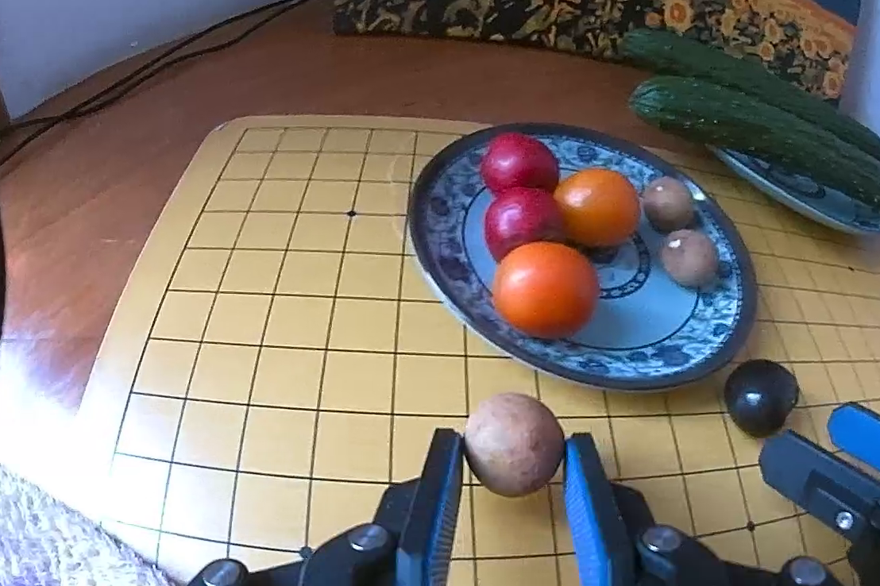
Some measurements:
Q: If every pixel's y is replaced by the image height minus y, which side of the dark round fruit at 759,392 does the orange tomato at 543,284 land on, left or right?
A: left
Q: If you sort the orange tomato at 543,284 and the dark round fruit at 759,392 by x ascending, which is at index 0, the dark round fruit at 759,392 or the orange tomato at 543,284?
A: the orange tomato
